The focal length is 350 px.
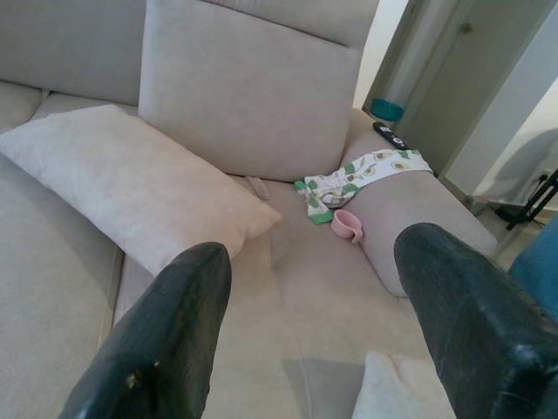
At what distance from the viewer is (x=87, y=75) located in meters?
1.103

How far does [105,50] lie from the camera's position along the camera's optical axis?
108.0cm

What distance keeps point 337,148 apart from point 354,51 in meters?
0.279

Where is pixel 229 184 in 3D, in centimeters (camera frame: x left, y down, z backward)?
(10.0, -5.7, -72.7)

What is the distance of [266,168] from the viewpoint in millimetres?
1009

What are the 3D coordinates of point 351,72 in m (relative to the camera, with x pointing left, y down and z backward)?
(-0.211, -0.403, -1.005)

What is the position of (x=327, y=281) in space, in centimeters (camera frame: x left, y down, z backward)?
(-10.9, 15.4, -78.2)

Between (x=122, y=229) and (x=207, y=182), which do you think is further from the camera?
(x=207, y=182)

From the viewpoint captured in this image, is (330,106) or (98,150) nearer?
(98,150)

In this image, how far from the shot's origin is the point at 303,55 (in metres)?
0.941

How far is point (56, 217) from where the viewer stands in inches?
26.24

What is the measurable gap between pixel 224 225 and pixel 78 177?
0.928ft

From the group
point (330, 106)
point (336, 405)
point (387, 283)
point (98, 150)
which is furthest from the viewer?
point (330, 106)

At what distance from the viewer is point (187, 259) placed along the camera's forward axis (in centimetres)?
8.4

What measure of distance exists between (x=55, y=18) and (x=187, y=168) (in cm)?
72.7

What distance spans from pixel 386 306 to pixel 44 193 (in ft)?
2.486

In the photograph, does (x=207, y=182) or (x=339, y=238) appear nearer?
(x=207, y=182)

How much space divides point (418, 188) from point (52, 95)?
1149mm

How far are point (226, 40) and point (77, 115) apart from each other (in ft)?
1.291

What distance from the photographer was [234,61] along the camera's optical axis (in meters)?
0.889

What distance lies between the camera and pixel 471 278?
71 millimetres

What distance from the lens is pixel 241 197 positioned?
0.707m

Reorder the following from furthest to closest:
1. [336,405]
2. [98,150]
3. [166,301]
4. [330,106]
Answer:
[330,106] → [98,150] → [336,405] → [166,301]
